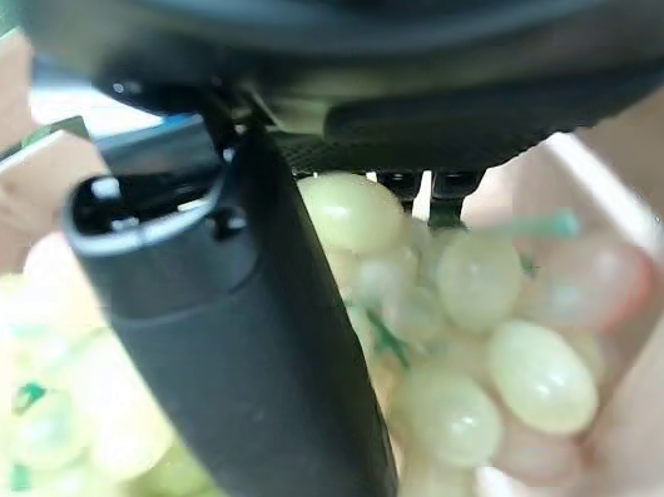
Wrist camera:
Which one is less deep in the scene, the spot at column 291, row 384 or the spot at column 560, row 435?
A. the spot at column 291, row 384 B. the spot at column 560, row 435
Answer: A
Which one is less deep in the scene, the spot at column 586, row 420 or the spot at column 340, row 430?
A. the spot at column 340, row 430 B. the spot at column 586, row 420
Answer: A
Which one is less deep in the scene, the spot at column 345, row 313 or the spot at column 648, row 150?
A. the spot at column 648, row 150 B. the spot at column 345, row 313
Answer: B
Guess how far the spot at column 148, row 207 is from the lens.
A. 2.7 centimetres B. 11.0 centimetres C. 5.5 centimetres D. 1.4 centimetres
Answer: C
